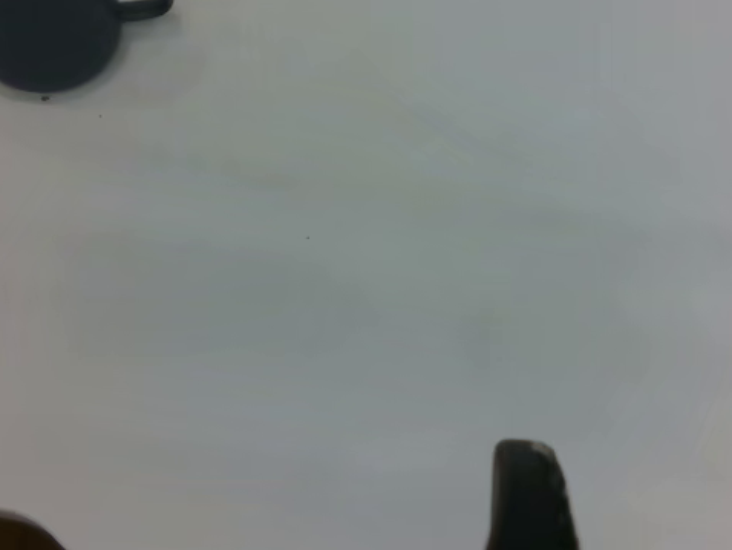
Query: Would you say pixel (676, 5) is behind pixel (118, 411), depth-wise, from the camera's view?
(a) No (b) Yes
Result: (b) Yes
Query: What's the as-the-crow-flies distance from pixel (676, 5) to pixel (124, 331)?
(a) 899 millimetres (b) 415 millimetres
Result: (b) 415 millimetres
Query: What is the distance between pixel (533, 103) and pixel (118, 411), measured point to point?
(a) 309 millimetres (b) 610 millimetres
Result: (a) 309 millimetres
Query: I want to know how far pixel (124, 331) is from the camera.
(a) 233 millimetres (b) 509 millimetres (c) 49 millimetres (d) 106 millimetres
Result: (b) 509 millimetres
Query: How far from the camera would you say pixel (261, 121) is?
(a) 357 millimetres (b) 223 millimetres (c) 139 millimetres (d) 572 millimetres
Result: (d) 572 millimetres
